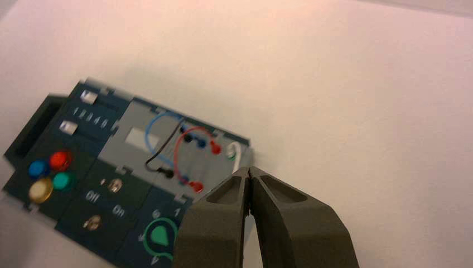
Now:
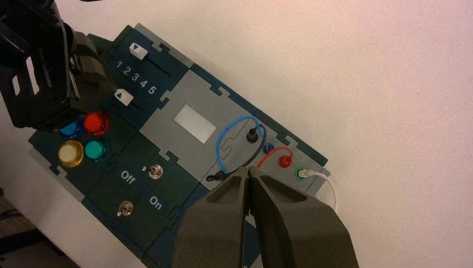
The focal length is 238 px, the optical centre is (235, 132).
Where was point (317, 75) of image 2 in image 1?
[241, 87]
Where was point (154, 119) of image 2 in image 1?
[109, 144]
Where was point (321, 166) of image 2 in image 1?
[246, 146]
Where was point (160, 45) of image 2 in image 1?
[107, 89]
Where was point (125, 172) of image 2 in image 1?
[90, 193]
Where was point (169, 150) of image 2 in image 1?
[124, 165]
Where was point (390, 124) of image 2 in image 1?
[306, 109]
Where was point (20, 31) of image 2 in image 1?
out of view
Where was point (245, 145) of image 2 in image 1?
[183, 145]
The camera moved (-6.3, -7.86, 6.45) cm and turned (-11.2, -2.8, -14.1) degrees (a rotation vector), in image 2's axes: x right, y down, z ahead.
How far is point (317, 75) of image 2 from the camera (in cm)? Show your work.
Match in image 1: (241, 87)
Lens distortion: small
Without the rotation = (241, 87) rotated by (11.2, 2.8, 14.1) degrees = (271, 41)
Shift in x = 271 - 317 = -46 px
Pixels from centre = 271 - 235 = 36 px
Depth = (focal length * move right - pixels from centre * move ahead) / shift = (238 * (-6.3) - 36 * 6.45) / (-46) = (-1499.4 - 232.2) / (-46) = -1731.6 / (-46) = 37.6 cm
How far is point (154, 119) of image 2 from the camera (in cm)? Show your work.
Match in image 1: (109, 144)
Lens distortion: small
Without the rotation = (109, 144) rotated by (11.2, 2.8, 14.1) degrees = (127, 68)
Shift in y = 68 - 119 = -51 px
Pixels from centre = 68 - 132 = -64 px
Depth = (focal length * move down - pixels from centre * move ahead) / shift = (238 * (-7.86) - (-64) * 6.45) / (-51) = (-1870.68 - (-412.8)) / (-51) = -1457.88 / (-51) = 28.6 cm
